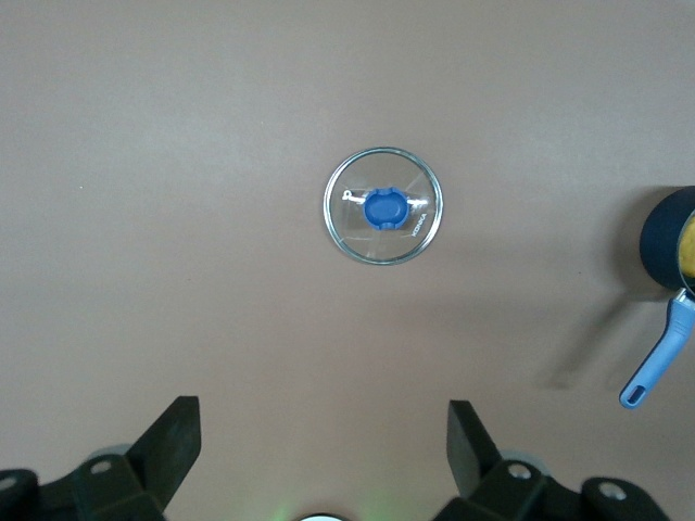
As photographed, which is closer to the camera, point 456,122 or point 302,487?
point 456,122

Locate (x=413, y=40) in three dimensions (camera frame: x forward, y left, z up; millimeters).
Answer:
(579, -86, 311)

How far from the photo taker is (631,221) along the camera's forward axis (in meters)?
0.623

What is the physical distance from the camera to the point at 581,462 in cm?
69.6

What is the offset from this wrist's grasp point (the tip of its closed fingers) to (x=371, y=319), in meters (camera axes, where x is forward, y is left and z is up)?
(0.489, -0.043, -0.022)

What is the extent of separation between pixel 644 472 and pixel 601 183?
0.491 meters

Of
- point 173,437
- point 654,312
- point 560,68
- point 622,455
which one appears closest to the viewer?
point 173,437

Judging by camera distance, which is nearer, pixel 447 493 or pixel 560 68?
pixel 560 68

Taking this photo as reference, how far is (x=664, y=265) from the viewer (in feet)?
1.893

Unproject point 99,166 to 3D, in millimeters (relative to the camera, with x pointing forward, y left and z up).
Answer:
(612, 369, 145)

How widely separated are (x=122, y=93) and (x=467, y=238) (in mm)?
541

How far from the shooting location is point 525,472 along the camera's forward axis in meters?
0.103

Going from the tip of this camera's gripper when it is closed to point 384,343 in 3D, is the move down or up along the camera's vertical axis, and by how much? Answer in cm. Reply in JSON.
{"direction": "down", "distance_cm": 6.1}

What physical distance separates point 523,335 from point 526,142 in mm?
293

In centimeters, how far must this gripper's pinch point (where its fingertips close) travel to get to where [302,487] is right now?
63.1

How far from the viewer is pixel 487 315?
2.134ft

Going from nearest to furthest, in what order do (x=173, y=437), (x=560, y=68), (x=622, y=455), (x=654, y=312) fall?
(x=173, y=437) → (x=560, y=68) → (x=654, y=312) → (x=622, y=455)

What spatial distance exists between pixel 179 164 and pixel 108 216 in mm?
137

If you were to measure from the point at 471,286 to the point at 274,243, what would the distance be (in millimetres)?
306

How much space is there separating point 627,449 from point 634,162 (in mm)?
466

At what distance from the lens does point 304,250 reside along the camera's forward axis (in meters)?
0.634

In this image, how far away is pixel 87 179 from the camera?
61.5cm

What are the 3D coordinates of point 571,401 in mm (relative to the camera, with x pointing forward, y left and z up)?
(676, -358, -220)

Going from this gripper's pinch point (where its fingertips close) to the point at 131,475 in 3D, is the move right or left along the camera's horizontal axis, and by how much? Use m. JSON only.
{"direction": "left", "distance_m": 0.044}

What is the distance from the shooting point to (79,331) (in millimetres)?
658

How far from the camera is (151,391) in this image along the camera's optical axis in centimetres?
67.6

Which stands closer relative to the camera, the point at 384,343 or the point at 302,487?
the point at 384,343
